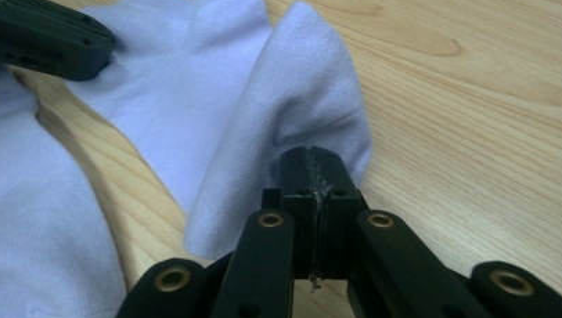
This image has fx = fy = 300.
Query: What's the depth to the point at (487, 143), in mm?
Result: 119
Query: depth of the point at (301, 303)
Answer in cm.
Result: 9.9
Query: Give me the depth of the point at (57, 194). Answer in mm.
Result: 105
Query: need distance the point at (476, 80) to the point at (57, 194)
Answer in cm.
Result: 17.2
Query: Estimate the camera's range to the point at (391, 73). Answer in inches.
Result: 5.2
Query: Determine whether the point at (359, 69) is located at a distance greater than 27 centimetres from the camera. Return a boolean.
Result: False
